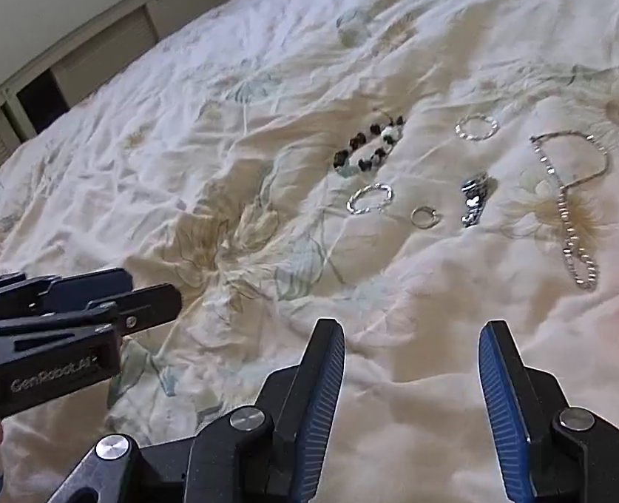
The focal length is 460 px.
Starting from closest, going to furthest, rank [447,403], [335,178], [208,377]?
[447,403], [208,377], [335,178]

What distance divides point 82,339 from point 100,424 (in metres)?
0.191

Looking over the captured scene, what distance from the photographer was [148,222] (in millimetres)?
424

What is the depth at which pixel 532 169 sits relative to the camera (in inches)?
13.00

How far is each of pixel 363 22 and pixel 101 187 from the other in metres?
0.458

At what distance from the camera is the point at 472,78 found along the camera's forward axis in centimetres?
45.7

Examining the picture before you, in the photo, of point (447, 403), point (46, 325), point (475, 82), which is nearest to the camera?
point (46, 325)

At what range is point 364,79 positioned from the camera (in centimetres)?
47.1

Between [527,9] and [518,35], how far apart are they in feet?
0.330

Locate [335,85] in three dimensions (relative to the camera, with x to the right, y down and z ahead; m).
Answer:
(0.026, -0.198, 0.522)

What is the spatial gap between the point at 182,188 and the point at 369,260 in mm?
228

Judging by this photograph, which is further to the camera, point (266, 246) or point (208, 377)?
point (266, 246)

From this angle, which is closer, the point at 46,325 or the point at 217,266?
the point at 46,325

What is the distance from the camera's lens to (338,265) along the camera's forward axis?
335mm

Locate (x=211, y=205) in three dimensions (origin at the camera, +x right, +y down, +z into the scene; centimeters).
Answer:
(-9.0, -4.0, 40.9)

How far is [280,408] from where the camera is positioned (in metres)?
0.090

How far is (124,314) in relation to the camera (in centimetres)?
18.8

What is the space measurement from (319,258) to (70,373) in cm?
22.7

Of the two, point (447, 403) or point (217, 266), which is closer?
point (447, 403)

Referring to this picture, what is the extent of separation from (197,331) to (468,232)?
0.215m

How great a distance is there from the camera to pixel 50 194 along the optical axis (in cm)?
58.5

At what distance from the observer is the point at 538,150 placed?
33.8cm

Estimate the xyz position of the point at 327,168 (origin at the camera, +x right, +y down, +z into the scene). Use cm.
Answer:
(1.6, -7.9, 43.0)
